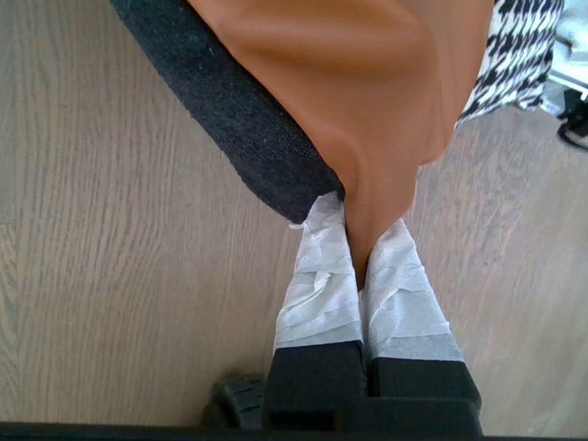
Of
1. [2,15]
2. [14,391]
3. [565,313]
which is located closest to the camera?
[2,15]

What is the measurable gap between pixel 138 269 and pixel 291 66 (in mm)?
363

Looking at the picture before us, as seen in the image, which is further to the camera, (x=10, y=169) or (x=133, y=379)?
(x=133, y=379)

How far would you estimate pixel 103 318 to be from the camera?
0.42 meters

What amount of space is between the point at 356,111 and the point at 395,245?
0.127ft

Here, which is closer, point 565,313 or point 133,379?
point 133,379

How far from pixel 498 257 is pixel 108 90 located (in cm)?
64.5

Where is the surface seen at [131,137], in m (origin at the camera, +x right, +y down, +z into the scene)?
(-0.149, -0.077, 0.384)

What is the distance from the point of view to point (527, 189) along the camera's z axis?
2.205 feet

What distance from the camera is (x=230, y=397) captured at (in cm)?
47.2

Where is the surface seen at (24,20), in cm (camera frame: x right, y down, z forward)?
(-20.6, -15.3, 32.3)

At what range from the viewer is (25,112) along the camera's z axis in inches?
13.43

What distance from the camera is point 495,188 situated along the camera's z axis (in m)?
0.64

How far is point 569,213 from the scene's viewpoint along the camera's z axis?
29.86 inches

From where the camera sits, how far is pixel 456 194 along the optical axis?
0.60 metres

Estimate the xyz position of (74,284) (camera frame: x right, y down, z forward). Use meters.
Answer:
(-0.211, 0.061, 0.401)

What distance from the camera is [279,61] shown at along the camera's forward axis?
0.372ft

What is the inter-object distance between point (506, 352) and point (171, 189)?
2.474 feet

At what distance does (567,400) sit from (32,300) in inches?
48.99

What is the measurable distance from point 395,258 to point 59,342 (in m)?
0.42

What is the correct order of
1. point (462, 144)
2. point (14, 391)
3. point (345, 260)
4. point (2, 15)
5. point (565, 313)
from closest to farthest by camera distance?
point (345, 260)
point (2, 15)
point (14, 391)
point (462, 144)
point (565, 313)

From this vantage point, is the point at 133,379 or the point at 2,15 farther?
the point at 133,379

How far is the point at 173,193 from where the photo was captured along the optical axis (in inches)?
16.49
